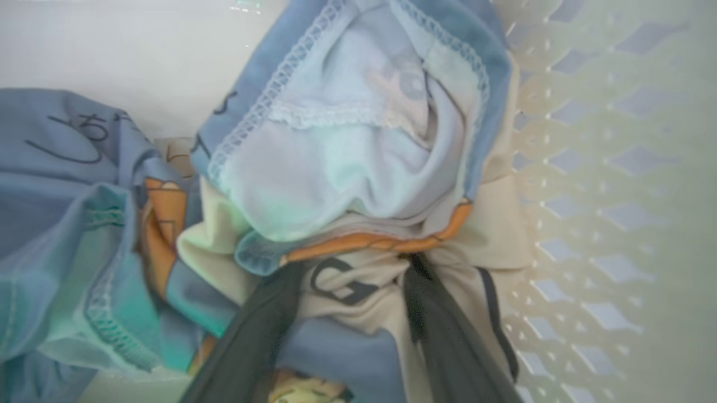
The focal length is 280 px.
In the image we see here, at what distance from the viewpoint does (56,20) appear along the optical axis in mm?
91

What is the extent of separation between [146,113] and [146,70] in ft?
0.06

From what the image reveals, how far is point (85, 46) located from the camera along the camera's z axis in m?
0.10

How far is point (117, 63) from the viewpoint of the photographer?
10.4cm

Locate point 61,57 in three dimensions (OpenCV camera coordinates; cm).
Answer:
(-11.3, -5.3, 9.8)

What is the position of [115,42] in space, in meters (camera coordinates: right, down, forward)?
(-0.092, -0.059, 0.101)

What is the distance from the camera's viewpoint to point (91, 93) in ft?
0.34

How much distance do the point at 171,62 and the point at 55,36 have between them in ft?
0.13

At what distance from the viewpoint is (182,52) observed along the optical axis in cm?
10.8

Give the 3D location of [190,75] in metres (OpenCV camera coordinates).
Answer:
(-0.068, -0.049, 0.111)

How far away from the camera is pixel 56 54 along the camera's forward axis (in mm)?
97

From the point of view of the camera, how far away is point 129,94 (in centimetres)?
10.8

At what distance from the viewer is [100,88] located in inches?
4.14

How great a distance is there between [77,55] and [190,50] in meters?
0.04

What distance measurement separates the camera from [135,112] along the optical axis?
0.11 meters
